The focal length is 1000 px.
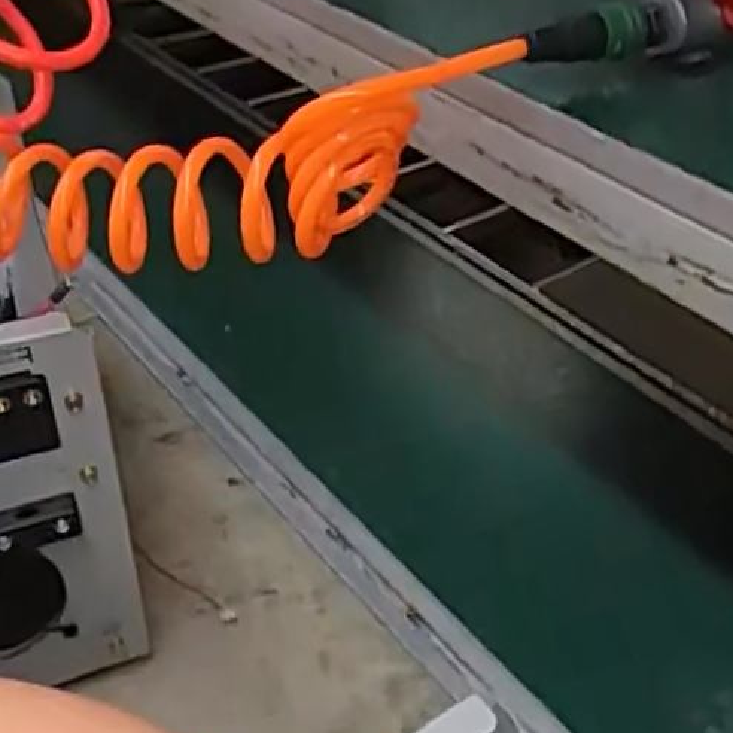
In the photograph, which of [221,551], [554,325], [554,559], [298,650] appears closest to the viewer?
[298,650]

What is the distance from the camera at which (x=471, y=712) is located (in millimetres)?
341

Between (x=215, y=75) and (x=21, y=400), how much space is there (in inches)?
43.44

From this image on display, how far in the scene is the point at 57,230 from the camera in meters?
0.506

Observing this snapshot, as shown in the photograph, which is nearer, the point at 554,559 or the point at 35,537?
the point at 35,537

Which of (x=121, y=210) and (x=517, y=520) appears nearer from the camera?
(x=121, y=210)

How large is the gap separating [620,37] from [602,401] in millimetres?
570

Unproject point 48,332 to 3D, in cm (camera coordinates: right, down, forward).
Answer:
(-16.0, -1.7, 51.2)

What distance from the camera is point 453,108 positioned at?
0.496m

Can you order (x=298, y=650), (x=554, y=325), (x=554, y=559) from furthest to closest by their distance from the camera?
(x=554, y=325)
(x=554, y=559)
(x=298, y=650)

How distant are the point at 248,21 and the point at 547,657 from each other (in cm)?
58.9

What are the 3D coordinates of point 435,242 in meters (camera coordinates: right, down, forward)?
(0.074, -0.132, 1.051)

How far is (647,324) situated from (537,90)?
487 mm

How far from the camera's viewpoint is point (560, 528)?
2.809 feet

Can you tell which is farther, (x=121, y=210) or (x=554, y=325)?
(x=554, y=325)

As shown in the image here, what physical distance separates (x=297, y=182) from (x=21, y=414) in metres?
0.209

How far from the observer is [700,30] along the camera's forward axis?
1.499 feet

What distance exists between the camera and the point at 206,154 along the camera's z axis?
46.3 centimetres

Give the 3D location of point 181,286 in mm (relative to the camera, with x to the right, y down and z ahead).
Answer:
(-192, -84, 1046)

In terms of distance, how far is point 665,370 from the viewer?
897mm

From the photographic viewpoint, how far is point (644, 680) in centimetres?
86.0

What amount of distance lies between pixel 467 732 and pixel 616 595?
1.840 ft

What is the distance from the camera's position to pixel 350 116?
1.368ft
